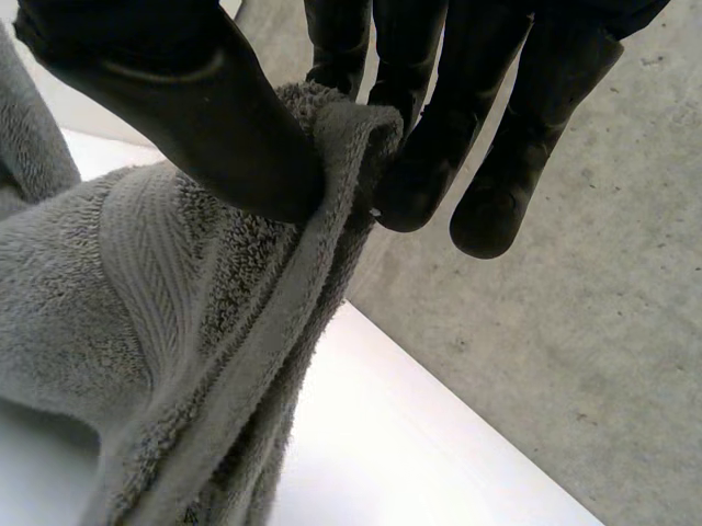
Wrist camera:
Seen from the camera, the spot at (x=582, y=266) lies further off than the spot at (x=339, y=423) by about 12.8 centimeters.
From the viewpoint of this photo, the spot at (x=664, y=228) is 58.7 centimeters away.
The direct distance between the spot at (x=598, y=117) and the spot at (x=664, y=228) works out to 18.1 centimeters.
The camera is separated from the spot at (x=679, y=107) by 57.6 centimeters.
